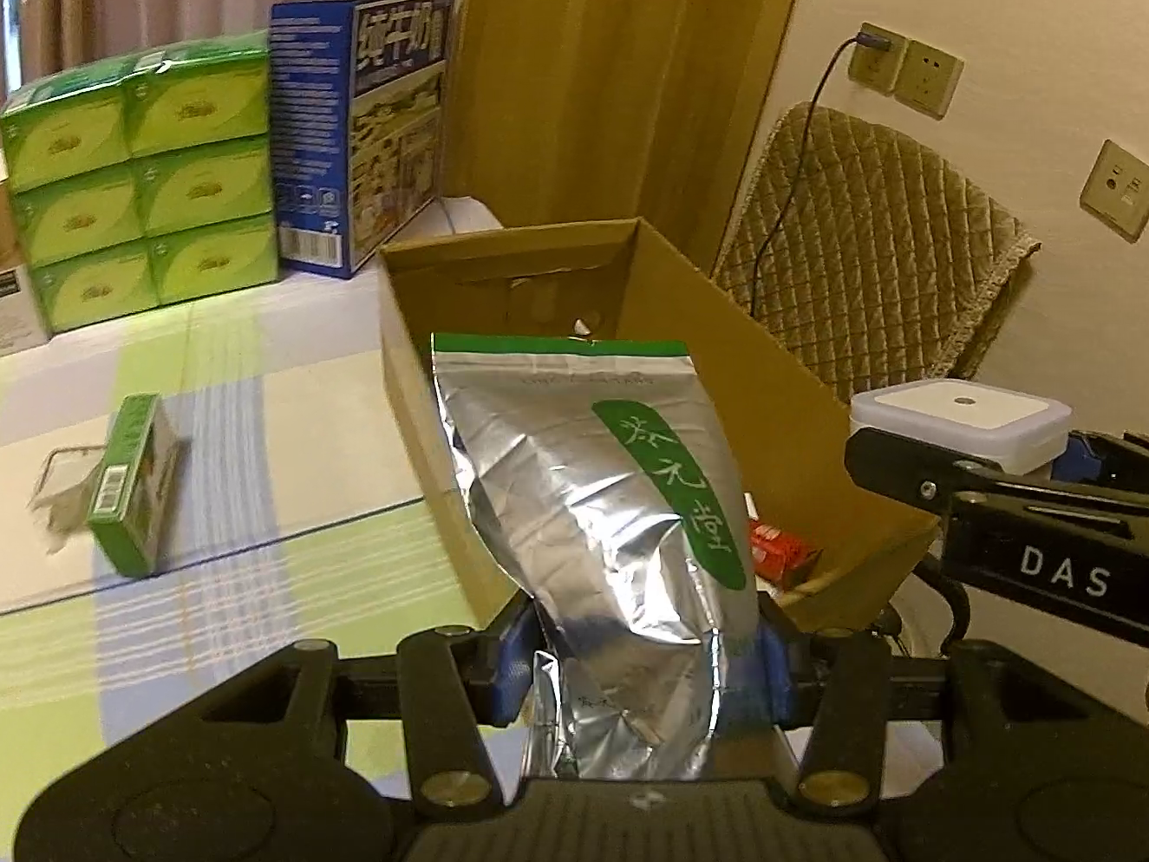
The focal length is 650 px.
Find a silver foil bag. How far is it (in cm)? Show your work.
Location: (598, 479)
Edges: (505, 570), (745, 513)
Size in the image = √((745 − 505)² + (570 − 513)²) = 247 px
Real size ≈ 5.3 cm
Depth = focal length × real size ÷ size in the image = 650 × 5.3 ÷ 247 = 13.9 cm
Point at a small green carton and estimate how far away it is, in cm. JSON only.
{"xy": [131, 499], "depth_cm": 29.6}
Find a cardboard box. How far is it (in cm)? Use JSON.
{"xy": [357, 65], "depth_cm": 44.2}
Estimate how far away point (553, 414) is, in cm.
14.7
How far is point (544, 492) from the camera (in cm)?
13.5
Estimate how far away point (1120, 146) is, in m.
0.51
